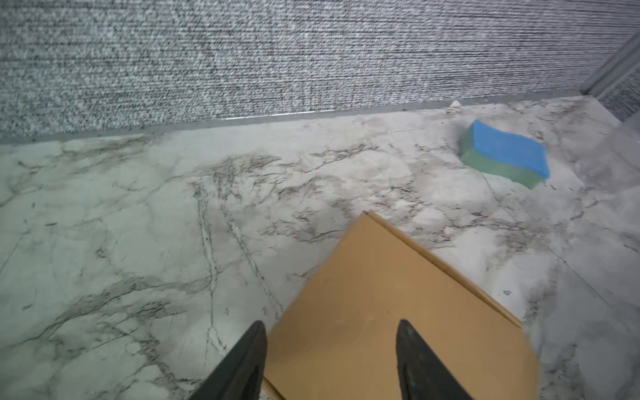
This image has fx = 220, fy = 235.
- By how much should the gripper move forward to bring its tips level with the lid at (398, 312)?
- ~6.1 centimeters
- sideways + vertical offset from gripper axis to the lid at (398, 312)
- Right by 5.6 centimeters and down by 6.2 centimeters
